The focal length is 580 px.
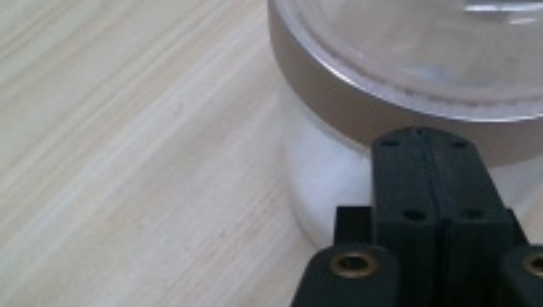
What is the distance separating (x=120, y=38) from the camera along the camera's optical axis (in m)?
0.242

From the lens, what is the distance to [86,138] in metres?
0.218

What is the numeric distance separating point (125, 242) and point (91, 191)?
0.023 meters

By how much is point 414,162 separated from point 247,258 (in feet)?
0.333

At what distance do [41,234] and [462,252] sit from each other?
157 millimetres

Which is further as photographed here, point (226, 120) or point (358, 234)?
point (226, 120)

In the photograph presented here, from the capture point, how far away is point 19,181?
211 millimetres

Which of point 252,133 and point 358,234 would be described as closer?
point 358,234

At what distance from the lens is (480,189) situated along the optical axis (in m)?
0.086

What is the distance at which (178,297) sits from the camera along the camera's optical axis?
0.184 meters

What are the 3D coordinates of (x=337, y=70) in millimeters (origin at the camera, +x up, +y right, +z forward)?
(17, 14, 119)

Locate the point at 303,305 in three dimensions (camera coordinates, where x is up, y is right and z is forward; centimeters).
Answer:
(-1.8, 0.4, 6.8)

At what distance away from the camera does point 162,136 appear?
0.216 m

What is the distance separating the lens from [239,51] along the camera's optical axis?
0.234 m

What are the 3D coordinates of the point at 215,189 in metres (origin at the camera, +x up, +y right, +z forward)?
(-0.012, -0.018, 0.203)

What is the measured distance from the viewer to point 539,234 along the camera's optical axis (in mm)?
183

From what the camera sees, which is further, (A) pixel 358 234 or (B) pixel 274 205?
(B) pixel 274 205

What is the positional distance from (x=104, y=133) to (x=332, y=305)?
0.166 meters

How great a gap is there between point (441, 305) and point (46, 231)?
0.152 m

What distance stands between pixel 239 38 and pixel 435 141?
0.146 m

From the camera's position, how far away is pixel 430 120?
11.4cm
